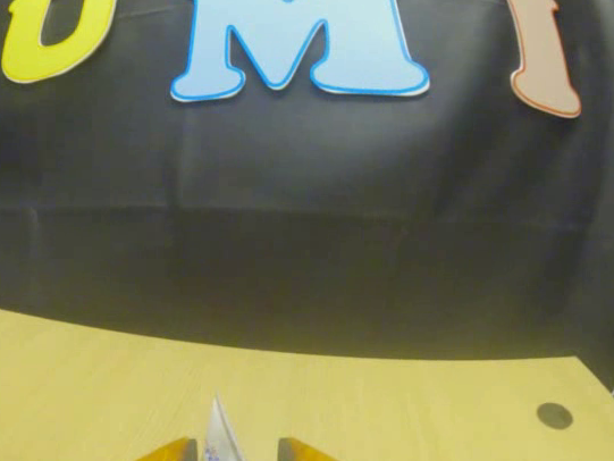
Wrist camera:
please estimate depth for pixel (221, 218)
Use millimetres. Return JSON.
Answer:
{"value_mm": 489}
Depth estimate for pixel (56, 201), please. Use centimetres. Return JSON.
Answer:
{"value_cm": 49.1}
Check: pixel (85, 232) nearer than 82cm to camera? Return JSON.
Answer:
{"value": true}
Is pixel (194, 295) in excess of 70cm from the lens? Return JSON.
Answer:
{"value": false}
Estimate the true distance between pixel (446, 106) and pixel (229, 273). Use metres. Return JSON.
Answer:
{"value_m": 0.397}
